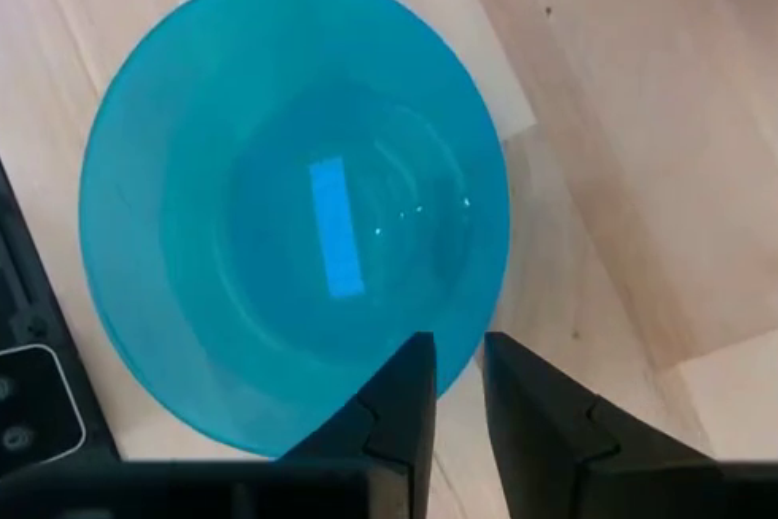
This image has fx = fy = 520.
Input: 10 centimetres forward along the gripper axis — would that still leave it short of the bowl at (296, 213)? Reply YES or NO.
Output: NO.
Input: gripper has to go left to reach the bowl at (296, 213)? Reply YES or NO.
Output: YES.
